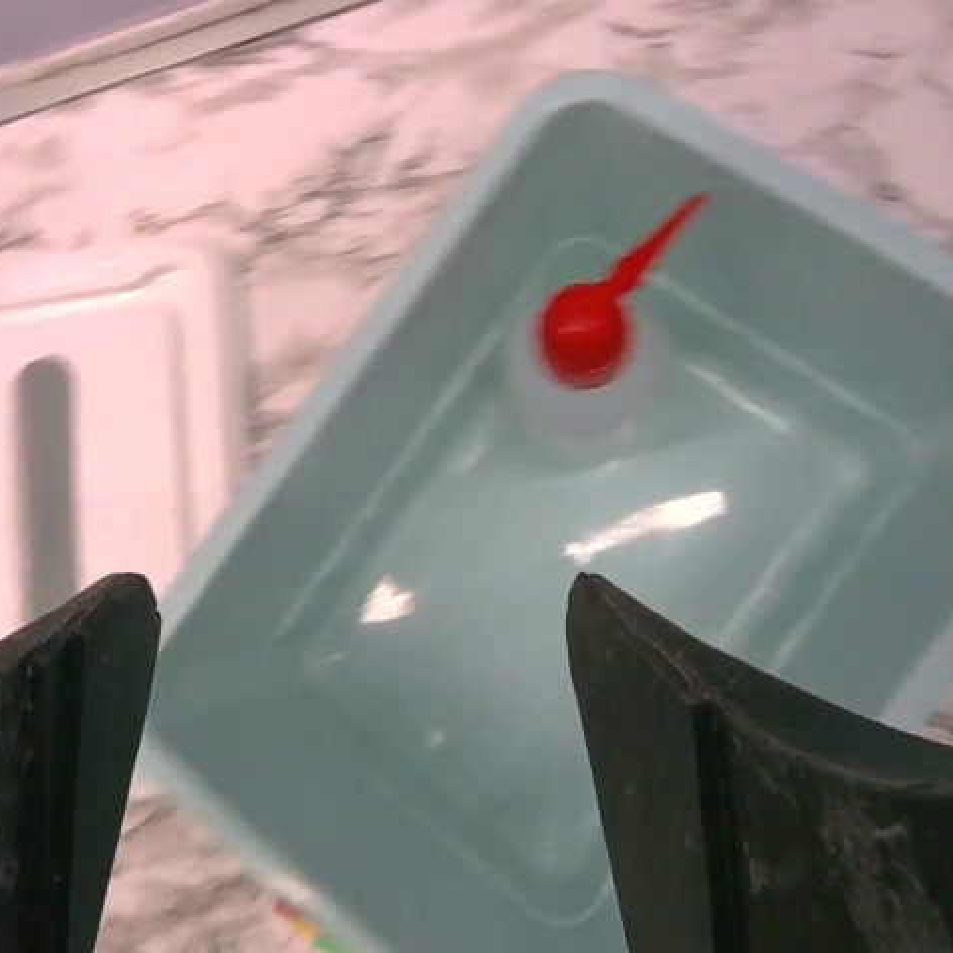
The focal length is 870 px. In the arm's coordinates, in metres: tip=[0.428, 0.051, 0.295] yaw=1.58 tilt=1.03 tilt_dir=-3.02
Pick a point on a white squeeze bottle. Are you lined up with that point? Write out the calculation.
White squeeze bottle: pixel (584, 356)
Where the gripper would land if lowered straight down: (493, 604)
Offset right in the image ≈ 0.045 m
Offset up in the image ≈ 0.079 m
Image right, in the arm's axes = (cos(yaw), sin(yaw)) = (cos(1.58), sin(1.58)) = (-0.009, 1.000)
Image up, in the arm's axes = (-sin(yaw), cos(yaw)) = (-1.000, -0.009)
Move = offset right × image right + offset up × image up = 0.045 × (-0.009, 1.000) + 0.079 × (-1.000, -0.009) = (-0.079, 0.044) m
New position = tip + move = (0.428, 0.051) + (-0.079, 0.044) = (0.349, 0.095) m
Distance to move = √((-0.079)² + 0.044²) = 0.090 m
Lined up (within 0.02 m)? 0.090 ≥ 0.02, so no
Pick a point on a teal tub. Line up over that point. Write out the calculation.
Teal tub: pixel (842, 505)
Where the gripper would land if lowered straight down: (493, 604)
Offset right in the image ≈ 0.158 m
Offset up in the image ≈ 0.041 m
Image right, in the arm's axes = (cos(yaw), sin(yaw)) = (cos(1.58), sin(1.58)) = (-0.009, 1.000)
Image up, in the arm's axes = (-sin(yaw), cos(yaw)) = (-1.000, -0.009)
Move = offset right × image right + offset up × image up = 0.158 × (-0.009, 1.000) + 0.041 × (-1.000, -0.009) = (-0.042, 0.158) m
New position = tip + move = (0.428, 0.051) + (-0.042, 0.158) = (0.386, 0.209) m
Distance to move = √((-0.042)² + 0.158²) = 0.163 m
Already lined up (within 0.02 m)? 0.163 ≥ 0.02, so no
